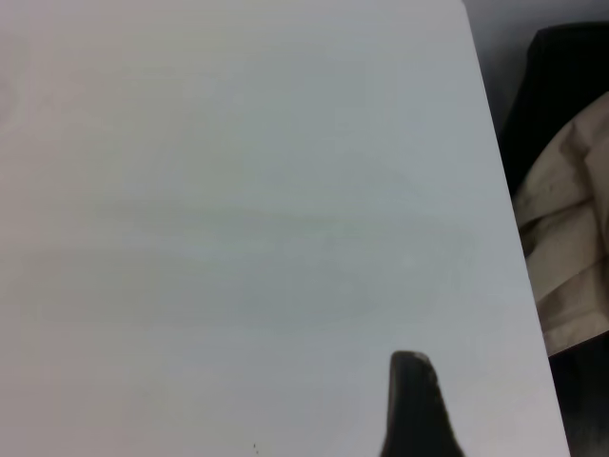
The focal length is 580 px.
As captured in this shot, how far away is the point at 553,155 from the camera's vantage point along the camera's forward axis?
0.809 meters

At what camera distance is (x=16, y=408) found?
403mm

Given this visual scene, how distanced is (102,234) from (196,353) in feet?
0.425

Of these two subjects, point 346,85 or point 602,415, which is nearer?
point 346,85

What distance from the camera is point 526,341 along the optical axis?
47.6 centimetres

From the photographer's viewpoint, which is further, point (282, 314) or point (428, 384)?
point (282, 314)

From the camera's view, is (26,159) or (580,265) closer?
(26,159)

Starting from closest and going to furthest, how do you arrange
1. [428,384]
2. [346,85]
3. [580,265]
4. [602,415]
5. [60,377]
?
[428,384]
[60,377]
[346,85]
[580,265]
[602,415]

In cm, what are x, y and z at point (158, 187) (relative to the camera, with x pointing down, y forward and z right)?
(-4.1, 50.8, -12.3)

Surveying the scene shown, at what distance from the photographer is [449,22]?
0.665 meters

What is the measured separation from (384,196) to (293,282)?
0.125 m

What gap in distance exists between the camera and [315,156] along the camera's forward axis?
0.546m

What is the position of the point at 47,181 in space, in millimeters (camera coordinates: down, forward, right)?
(-44, 498, -215)

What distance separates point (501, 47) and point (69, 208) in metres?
0.724

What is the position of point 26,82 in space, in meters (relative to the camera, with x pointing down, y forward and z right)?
(-0.142, 0.549, -0.257)

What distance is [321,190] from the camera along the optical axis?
528 millimetres

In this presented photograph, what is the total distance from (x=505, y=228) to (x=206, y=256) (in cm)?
27.0

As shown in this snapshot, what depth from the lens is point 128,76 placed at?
56.8cm

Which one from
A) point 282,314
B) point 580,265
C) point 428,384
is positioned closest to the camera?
point 428,384

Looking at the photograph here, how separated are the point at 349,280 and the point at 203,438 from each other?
17.0 centimetres

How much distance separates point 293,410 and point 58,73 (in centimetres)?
38.6

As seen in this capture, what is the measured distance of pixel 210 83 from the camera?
576mm

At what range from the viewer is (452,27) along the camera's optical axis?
66.2 cm
